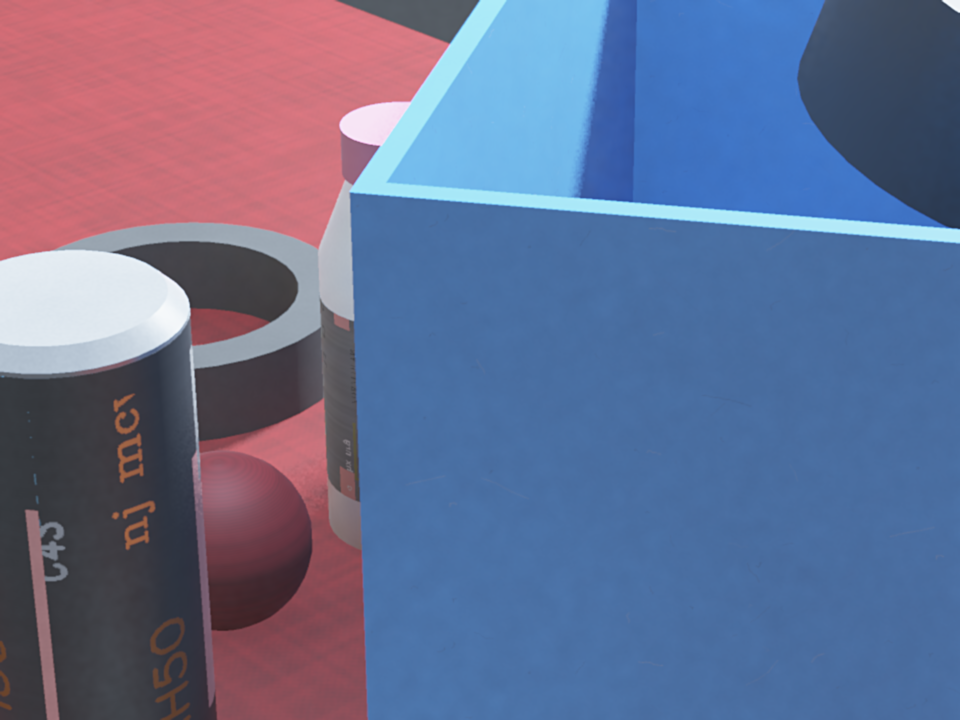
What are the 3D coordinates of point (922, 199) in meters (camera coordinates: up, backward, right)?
(0.037, -0.581, 0.102)

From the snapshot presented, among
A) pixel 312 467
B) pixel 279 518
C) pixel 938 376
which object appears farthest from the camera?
pixel 312 467

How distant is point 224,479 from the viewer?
627 mm

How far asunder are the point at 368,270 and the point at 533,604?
0.077m

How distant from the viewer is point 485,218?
18.38 inches

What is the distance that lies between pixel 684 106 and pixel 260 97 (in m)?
0.265

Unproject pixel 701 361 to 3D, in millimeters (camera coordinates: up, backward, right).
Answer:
(0, -470, 41)

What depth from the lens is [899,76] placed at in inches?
22.64

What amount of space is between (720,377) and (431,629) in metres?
0.085

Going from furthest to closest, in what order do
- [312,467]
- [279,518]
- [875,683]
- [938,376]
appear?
[312,467] > [279,518] > [875,683] > [938,376]

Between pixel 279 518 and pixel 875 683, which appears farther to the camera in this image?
pixel 279 518

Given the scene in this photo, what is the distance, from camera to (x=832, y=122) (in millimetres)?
595

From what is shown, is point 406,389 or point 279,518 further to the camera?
point 279,518

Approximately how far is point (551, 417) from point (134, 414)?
85 mm

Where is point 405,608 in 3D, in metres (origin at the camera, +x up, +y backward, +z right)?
(-0.050, -0.510, -0.015)

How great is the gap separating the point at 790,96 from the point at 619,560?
295 millimetres

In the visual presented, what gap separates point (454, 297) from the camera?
476 millimetres

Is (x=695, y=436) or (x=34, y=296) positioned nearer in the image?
(x=695, y=436)

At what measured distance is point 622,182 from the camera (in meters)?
0.758

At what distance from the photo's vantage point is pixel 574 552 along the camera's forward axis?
0.495 meters

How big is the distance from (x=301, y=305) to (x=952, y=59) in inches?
10.23

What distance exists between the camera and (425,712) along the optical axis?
1.708ft

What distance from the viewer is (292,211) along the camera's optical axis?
2.905ft
